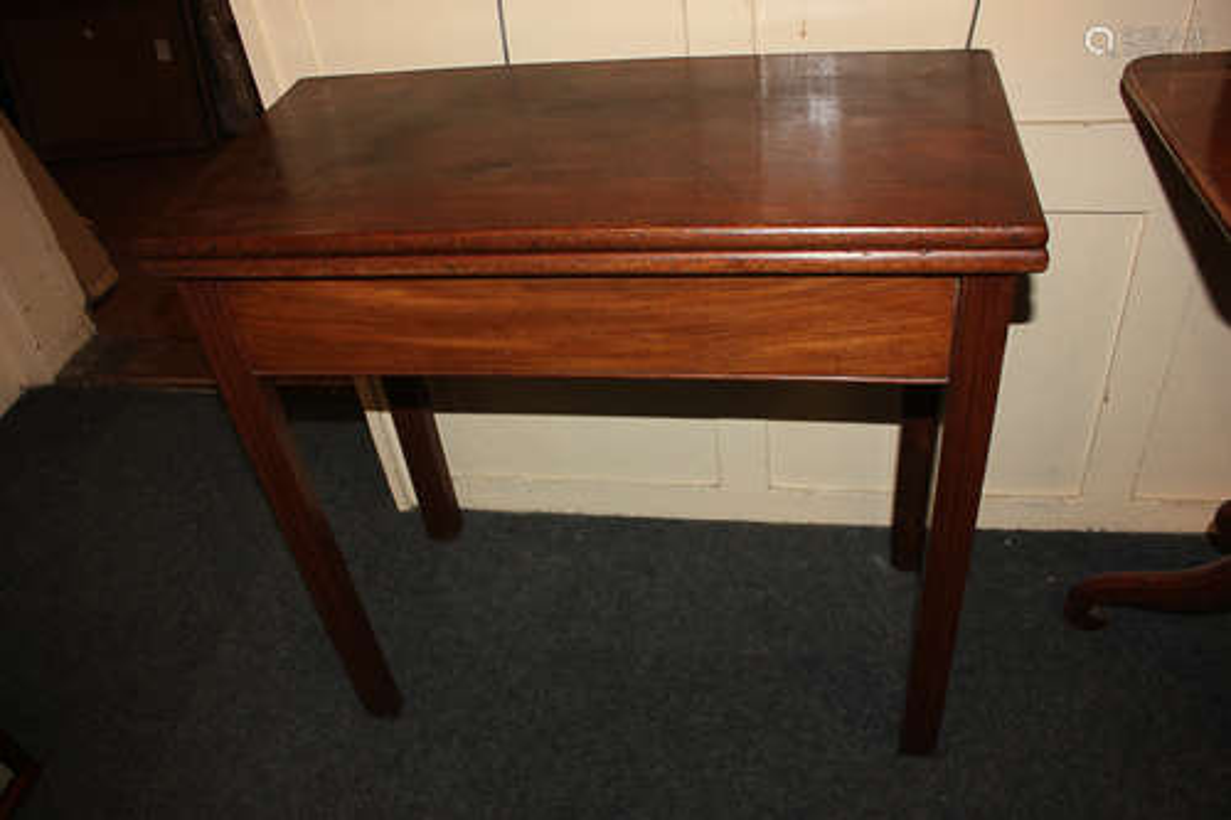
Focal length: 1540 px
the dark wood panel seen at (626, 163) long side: 0.91 metres
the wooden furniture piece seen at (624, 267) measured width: 0.90 metres
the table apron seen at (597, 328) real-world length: 0.76 metres
